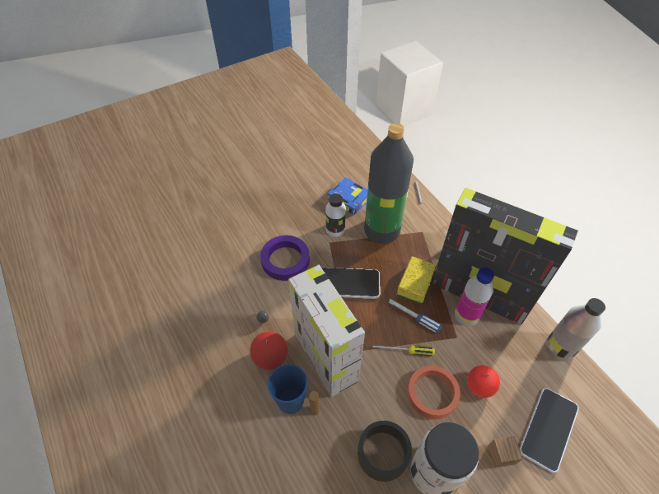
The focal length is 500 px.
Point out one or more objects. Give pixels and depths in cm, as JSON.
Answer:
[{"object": "box", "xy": [503, 250], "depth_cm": 91.8}, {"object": "cylinder", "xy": [314, 403], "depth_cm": 88.3}, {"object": "bottle", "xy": [388, 186], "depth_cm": 102.2}]

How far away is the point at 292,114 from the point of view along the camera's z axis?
1.459m

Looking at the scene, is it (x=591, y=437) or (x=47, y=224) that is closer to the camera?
(x=591, y=437)

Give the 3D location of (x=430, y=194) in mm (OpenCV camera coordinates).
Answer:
(258, -134, 1272)

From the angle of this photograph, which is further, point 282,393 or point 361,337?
point 282,393

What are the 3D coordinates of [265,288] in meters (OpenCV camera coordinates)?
(-0.142, 0.092, 1.104)

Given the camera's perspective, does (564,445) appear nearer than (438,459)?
No

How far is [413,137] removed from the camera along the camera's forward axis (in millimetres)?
2688

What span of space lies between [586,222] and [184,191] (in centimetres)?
190.5

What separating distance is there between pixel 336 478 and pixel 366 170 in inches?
30.14

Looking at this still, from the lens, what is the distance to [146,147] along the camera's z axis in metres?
1.375

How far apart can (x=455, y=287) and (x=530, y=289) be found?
0.164 meters

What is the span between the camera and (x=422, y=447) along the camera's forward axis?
77.5 centimetres

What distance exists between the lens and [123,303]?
1.081 m

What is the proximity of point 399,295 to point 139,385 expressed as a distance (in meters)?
0.561

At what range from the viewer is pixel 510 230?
874 millimetres

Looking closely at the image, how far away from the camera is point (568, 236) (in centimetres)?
85.0

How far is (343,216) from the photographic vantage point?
1142mm
